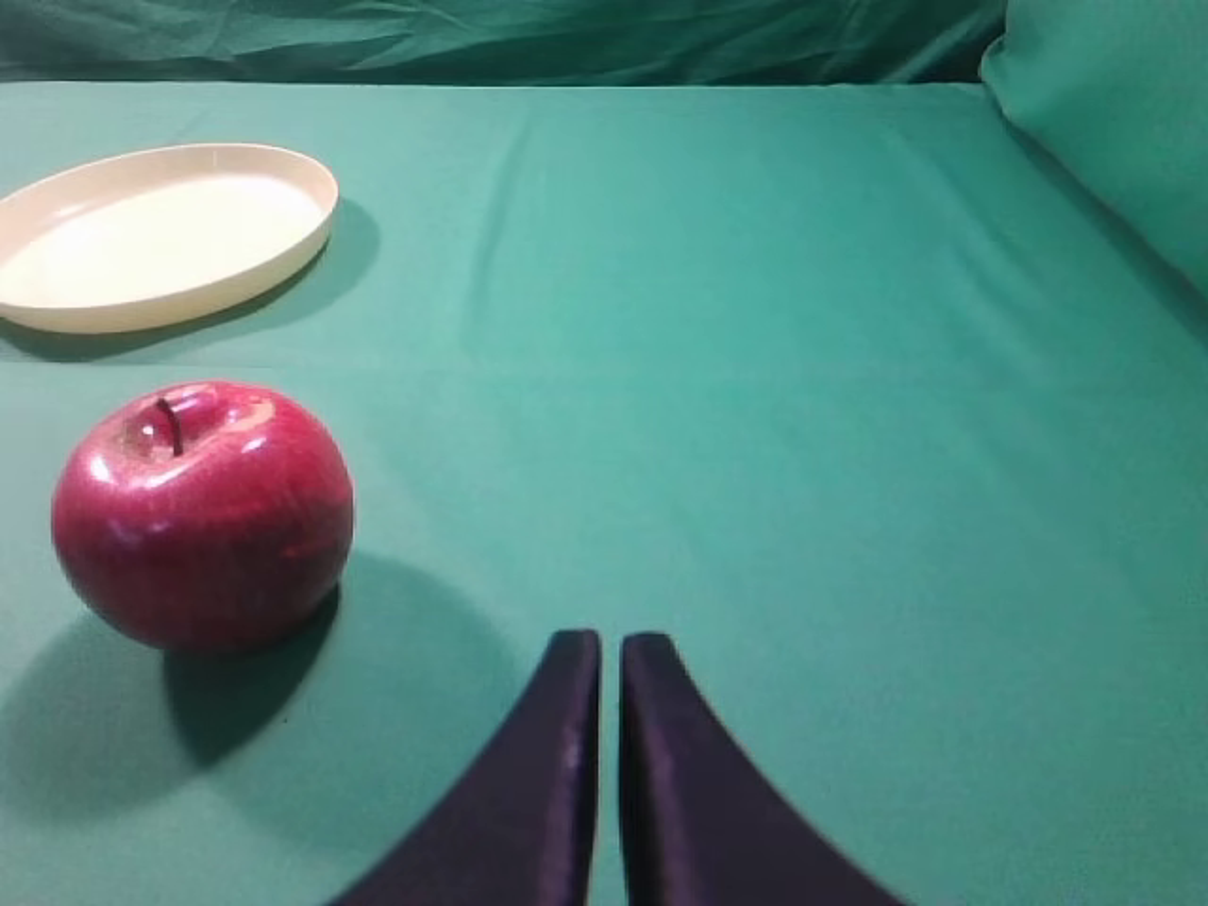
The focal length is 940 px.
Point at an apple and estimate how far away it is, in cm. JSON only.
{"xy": [201, 512], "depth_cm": 24.5}
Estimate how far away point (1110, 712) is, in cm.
26.6
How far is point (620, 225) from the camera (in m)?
0.505
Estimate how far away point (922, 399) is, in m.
0.381
